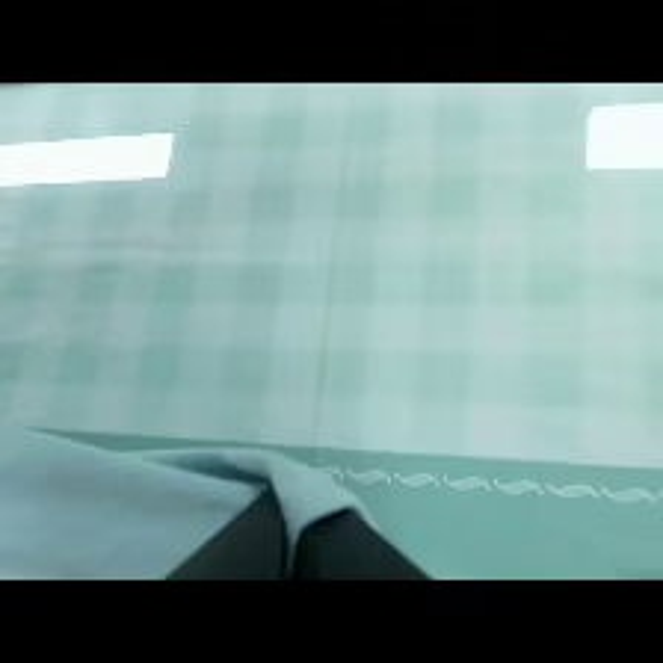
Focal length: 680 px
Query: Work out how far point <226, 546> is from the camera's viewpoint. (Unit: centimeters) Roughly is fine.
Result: 15 cm
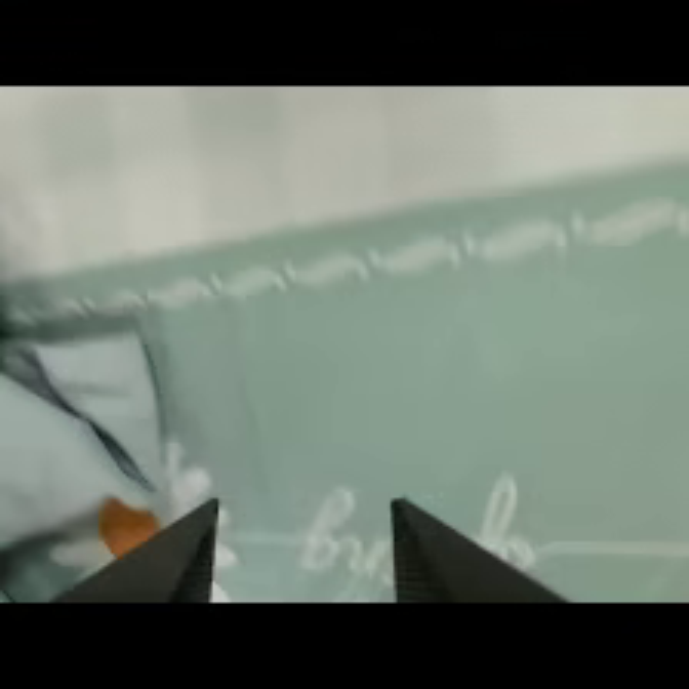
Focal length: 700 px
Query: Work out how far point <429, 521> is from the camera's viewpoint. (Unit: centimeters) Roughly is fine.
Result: 18 cm
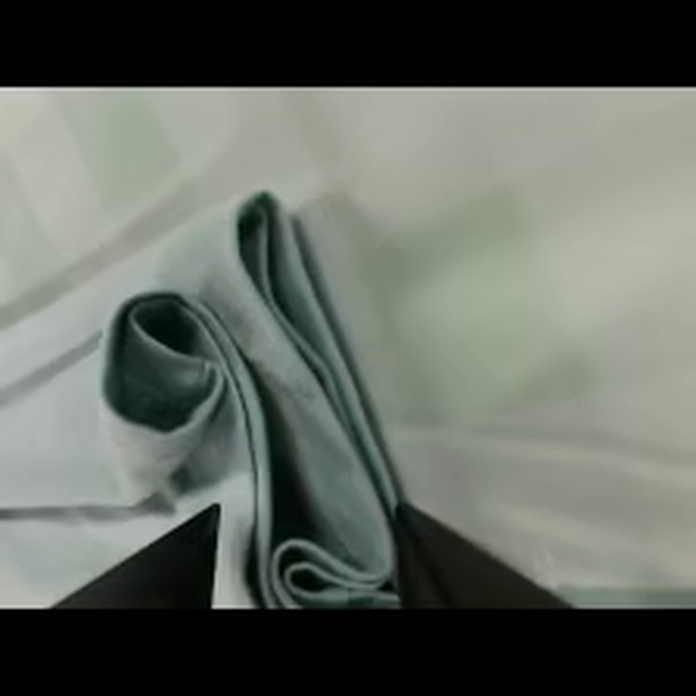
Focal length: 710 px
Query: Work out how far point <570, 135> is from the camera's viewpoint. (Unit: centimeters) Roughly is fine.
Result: 14 cm
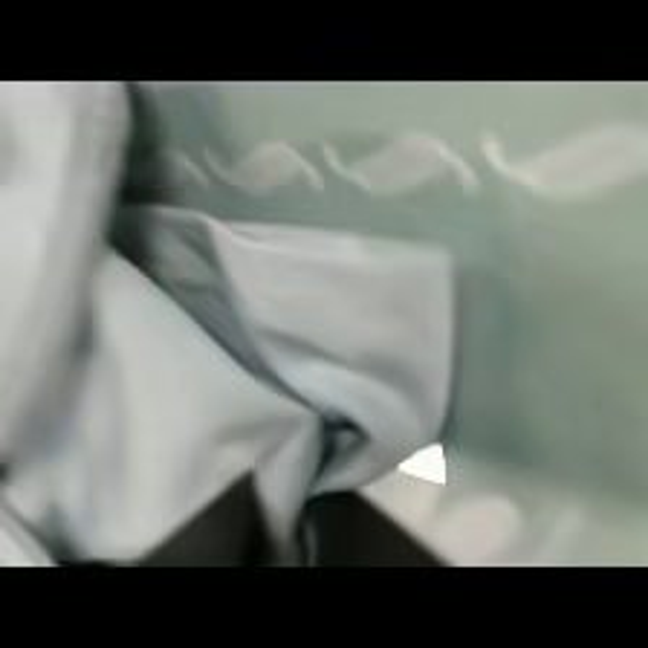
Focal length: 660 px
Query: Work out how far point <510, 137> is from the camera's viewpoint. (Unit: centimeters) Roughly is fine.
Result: 14 cm
